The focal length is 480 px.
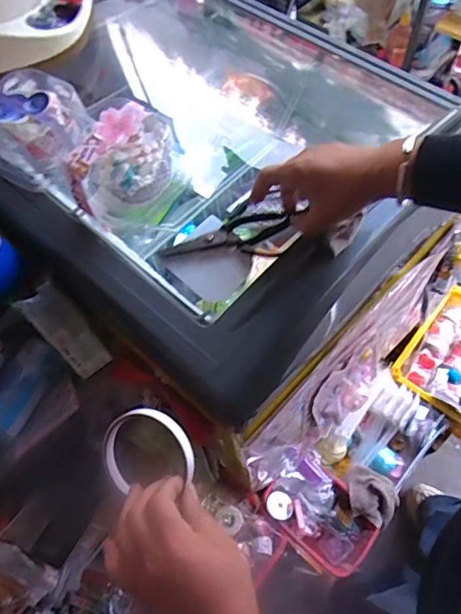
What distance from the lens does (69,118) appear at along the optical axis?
0.577m

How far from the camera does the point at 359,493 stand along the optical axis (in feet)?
2.998

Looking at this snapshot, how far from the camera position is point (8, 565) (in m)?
0.643

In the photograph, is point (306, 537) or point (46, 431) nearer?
point (46, 431)

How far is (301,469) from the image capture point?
0.936 m

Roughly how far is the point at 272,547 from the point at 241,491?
116mm

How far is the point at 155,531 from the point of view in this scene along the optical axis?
34.1 cm

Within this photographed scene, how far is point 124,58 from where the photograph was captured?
1.023 metres

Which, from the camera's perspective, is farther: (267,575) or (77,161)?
(267,575)

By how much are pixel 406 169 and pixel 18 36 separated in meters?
0.522

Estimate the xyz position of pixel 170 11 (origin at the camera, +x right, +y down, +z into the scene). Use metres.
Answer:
(-0.114, -0.561, 0.904)

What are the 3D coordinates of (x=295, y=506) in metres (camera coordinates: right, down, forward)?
(0.127, 0.388, 0.927)

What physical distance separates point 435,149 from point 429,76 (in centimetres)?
157.3

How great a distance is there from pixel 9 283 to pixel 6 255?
33 millimetres

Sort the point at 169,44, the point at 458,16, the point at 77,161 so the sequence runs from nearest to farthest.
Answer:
the point at 77,161, the point at 169,44, the point at 458,16

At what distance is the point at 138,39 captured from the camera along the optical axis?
984 mm

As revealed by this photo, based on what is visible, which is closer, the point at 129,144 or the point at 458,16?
the point at 129,144

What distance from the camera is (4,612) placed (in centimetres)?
58.2

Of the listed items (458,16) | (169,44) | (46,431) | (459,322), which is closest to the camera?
(46,431)

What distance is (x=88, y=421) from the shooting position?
644mm

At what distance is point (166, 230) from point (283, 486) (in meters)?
0.550

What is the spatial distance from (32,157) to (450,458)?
1.166 metres

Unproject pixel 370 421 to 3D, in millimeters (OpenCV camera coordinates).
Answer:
(299, 246, 1018)
